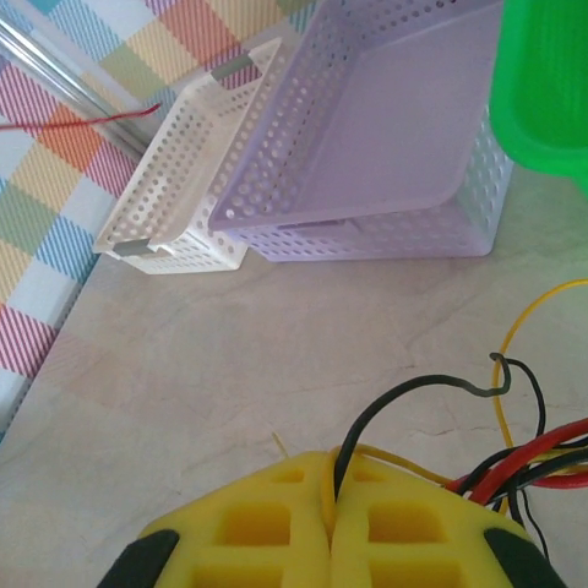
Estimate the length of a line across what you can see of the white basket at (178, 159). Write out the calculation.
Physical size ~ 32.2 cm
Edge pixels: (157, 274), (274, 39)
Size in the image = sqrt((274 - 157)**2 + (274 - 39)**2) = 263 px
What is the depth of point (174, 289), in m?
0.596
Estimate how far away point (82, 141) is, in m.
0.850
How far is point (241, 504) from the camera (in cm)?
7.2
